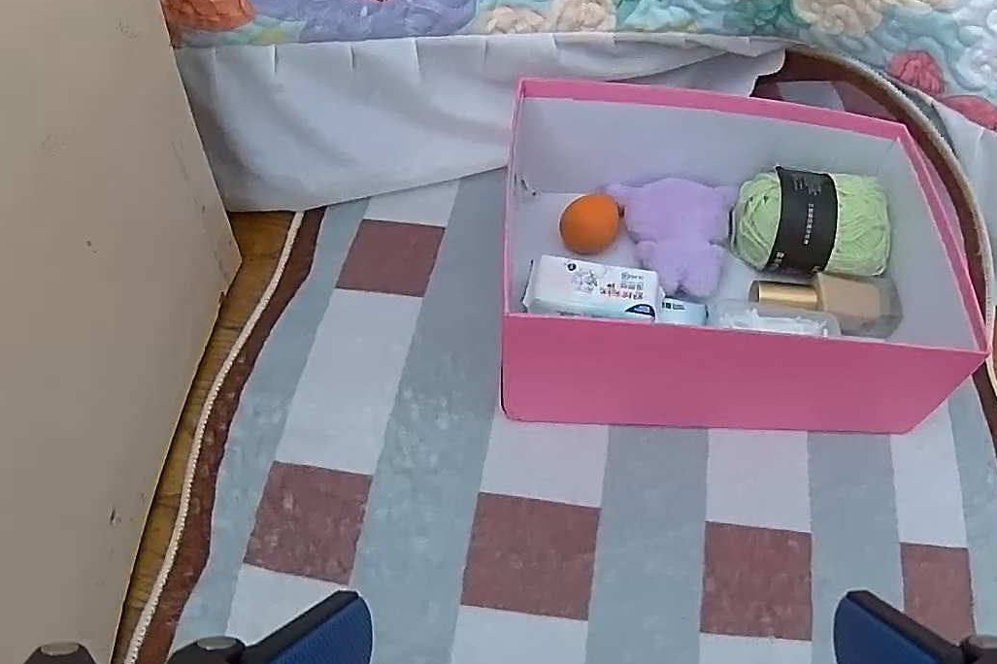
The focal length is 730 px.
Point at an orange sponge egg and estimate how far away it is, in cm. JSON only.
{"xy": [590, 222], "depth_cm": 48.7}
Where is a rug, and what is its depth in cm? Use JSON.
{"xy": [601, 613], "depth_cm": 39.2}
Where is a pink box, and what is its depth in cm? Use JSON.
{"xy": [580, 135], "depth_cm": 48.2}
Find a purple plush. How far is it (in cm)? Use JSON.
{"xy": [677, 218], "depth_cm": 49.0}
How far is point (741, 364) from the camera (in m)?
0.387
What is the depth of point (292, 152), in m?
0.465
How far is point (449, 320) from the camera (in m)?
0.474
